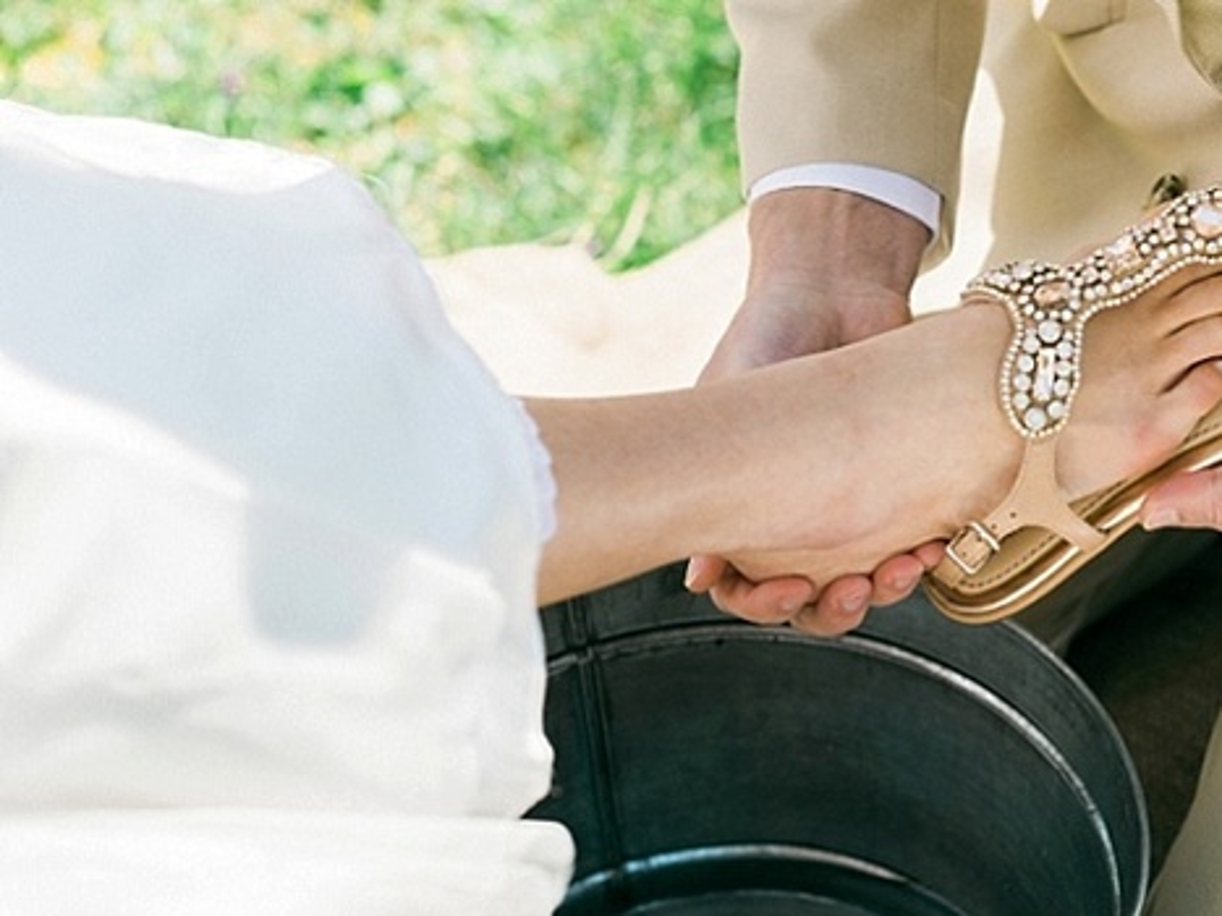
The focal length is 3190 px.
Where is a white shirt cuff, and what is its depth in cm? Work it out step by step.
Position in the image: (862, 187)
Edges: (768, 174), (940, 202)
Size in the image = √((940 − 768)² + (202 − 174)²) = 174 px
True size ≈ 7.7 cm
Distance = focal length × true size ÷ size in the image = 3190 × 7.7 ÷ 174 = 141.2 cm
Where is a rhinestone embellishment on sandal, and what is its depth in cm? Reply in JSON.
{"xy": [1102, 289], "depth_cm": 128.5}
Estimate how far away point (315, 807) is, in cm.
101.4
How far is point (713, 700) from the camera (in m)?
1.51
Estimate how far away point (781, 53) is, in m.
1.40
